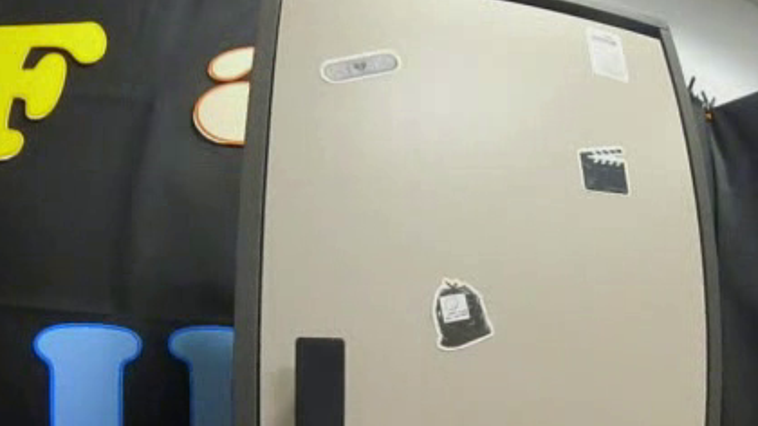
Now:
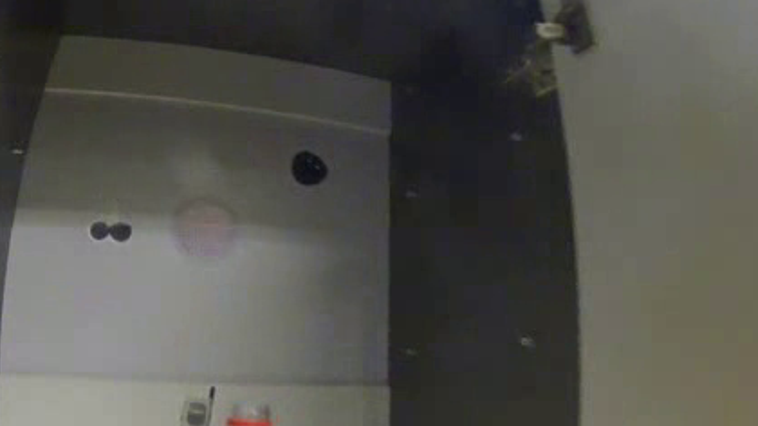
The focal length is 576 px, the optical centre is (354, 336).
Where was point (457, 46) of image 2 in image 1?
hidden
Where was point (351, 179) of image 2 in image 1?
hidden
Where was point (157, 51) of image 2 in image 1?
hidden
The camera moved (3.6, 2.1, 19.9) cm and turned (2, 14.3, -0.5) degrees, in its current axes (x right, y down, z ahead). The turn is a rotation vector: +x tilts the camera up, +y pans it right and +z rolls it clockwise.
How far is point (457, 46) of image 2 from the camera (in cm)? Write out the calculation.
Same point in image 1: hidden, so can't triangulate
Depth: about 44.3 cm
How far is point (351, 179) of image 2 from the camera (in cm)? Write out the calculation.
Same point in image 1: hidden, so can't triangulate
Depth: about 55.2 cm
